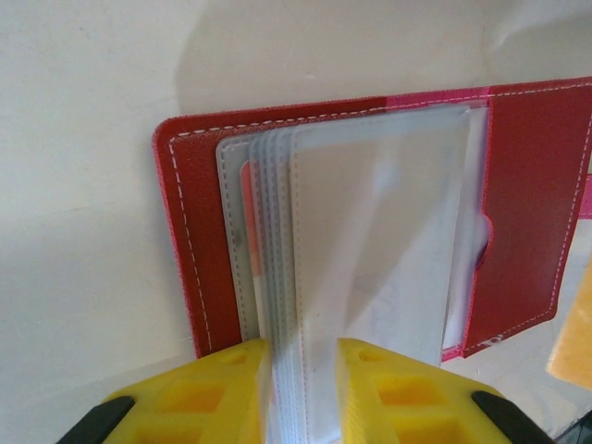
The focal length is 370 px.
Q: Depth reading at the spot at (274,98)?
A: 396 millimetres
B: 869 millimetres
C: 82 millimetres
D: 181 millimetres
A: C
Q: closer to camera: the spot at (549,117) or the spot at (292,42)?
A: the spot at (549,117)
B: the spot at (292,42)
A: B
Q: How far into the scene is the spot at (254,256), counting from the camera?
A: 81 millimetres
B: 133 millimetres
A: A
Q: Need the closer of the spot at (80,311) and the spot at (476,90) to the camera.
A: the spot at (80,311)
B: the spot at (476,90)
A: A
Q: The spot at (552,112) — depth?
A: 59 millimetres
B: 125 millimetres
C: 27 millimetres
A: B
